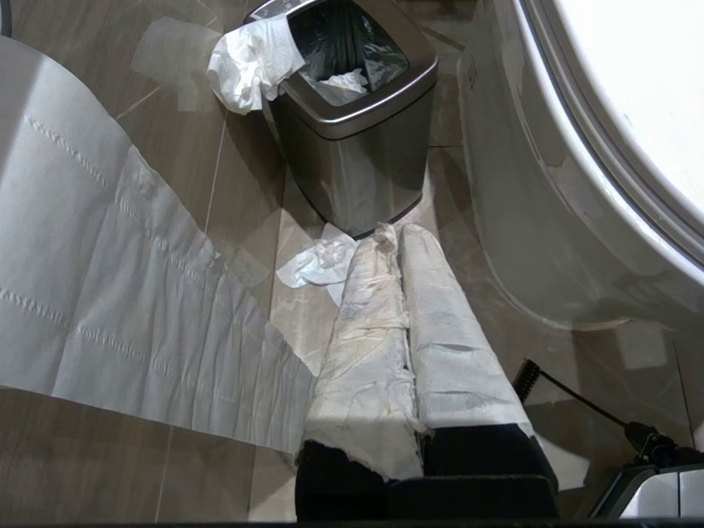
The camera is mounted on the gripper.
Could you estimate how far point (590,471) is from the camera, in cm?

Estimated at 63.5 centimetres.

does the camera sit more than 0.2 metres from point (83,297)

no

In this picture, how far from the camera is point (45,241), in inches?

5.9 inches.

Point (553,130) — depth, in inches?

That's 14.9 inches.

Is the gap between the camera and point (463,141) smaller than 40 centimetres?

no

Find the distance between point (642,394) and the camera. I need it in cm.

Maybe 66.5 centimetres.

